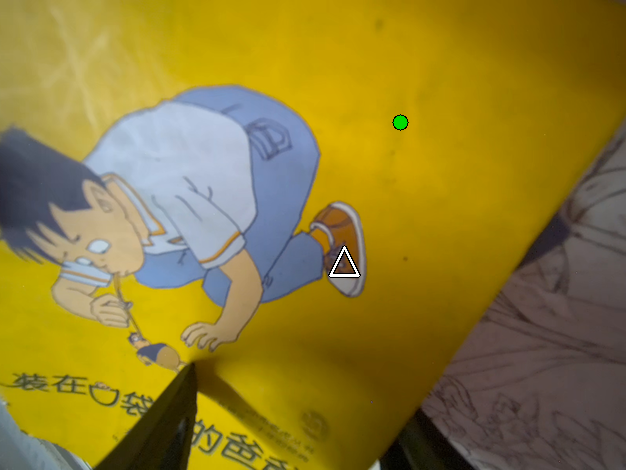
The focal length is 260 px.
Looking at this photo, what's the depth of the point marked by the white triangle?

The point marked by the white triangle sits 6.2cm from the camera.

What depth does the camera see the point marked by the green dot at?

The point marked by the green dot sits 5.0cm from the camera.

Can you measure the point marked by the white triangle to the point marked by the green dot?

From the point marked by the white triangle to the point marked by the green dot it is 2.9cm.

